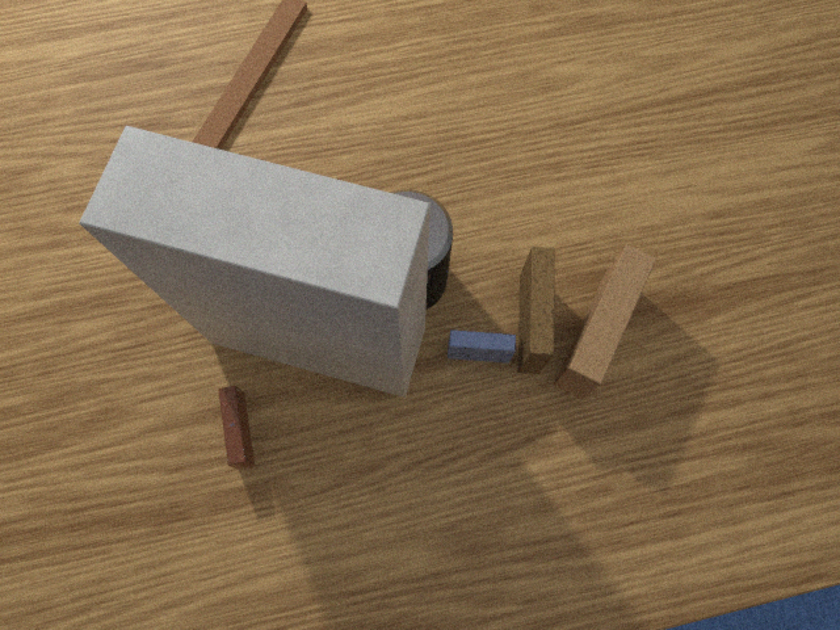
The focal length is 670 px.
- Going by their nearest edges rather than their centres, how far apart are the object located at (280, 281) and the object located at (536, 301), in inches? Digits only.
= 3.4
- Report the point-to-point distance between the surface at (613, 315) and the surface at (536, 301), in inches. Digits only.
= 2.6
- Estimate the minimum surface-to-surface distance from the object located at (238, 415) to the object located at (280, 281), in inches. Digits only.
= 1.4
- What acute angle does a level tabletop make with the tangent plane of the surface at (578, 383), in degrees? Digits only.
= 90
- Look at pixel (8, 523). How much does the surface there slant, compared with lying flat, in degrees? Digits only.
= 0
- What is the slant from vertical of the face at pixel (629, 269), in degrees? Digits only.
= 90
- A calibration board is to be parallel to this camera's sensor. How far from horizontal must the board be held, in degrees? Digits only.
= 18
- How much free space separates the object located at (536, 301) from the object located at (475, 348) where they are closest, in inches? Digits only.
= 0.3
